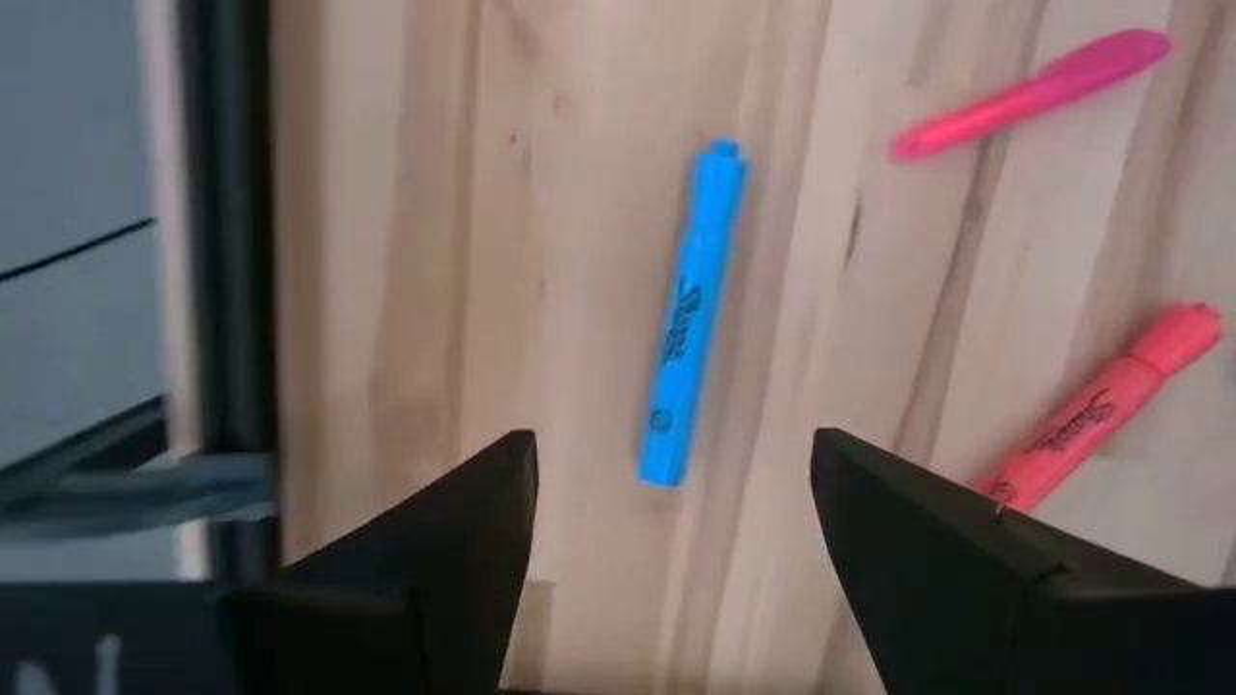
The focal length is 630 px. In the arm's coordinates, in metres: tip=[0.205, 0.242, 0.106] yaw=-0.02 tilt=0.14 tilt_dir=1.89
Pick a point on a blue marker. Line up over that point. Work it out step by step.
Blue marker: at (680, 367)
Going straight down, the gripper lands at: (668, 341)
Error right in the image ~ 0.004 m
Error up in the image ~ -0.009 m
Image right, in the arm's axes = (cos(yaw), sin(yaw)) = (cos(-0.02), sin(-0.02)) = (1.000, -0.020)
Image up, in the arm's axes = (-sin(yaw), cos(yaw)) = (0.020, 1.000)
Move = error right * image right + error up * image up = 0.004 * (1.000, -0.020) + (-0.009) * (0.020, 1.000) = (0.004, -0.009) m
Goal = tip + move = (0.205, 0.242) + (0.004, -0.009) = (0.209, 0.233) m
Length of the move = sqrt(0.004**2 + (-0.009)**2) = 0.010 m
Lined up before the move (within 0.02 m)? 0.010 < 0.02, so yes
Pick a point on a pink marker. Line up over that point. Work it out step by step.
Pink marker: at (1036, 91)
Going straight down, the gripper lands at: (668, 341)
Error right in the image ~ 0.121 m
Error up in the image ~ 0.081 m
Image right, in the arm's axes = (cos(yaw), sin(yaw)) = (cos(-0.02), sin(-0.02)) = (1.000, -0.020)
Image up, in the arm's axes = (-sin(yaw), cos(yaw)) = (0.020, 1.000)
Move = error right * image right + error up * image up = 0.121 * (1.000, -0.020) + 0.081 * (0.020, 1.000) = (0.123, 0.079) m
Goal = tip + move = (0.205, 0.242) + (0.123, 0.079) = (0.328, 0.321) m
Length of the move = sqrt(0.123**2 + 0.079**2) = 0.146 m
Lined up before the move (within 0.02 m)? 0.146 >= 0.02, so no
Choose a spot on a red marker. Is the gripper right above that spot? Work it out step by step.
Red marker: at (1101, 404)
Going straight down, the gripper lands at: (668, 341)
Error right in the image ~ 0.161 m
Error up in the image ~ -0.027 m
Image right, in the arm's axes = (cos(yaw), sin(yaw)) = (cos(-0.02), sin(-0.02)) = (1.000, -0.020)
Image up, in the arm's axes = (-sin(yaw), cos(yaw)) = (0.020, 1.000)
Move = error right * image right + error up * image up = 0.161 * (1.000, -0.020) + (-0.027) * (0.020, 1.000) = (0.160, -0.030) m
Goal = tip + move = (0.205, 0.242) + (0.160, -0.030) = (0.365, 0.212) m
Length of the move = sqrt(0.160**2 + (-0.030)**2) = 0.163 m
Lined up (within 0.02 m)? 0.163 >= 0.02, so no
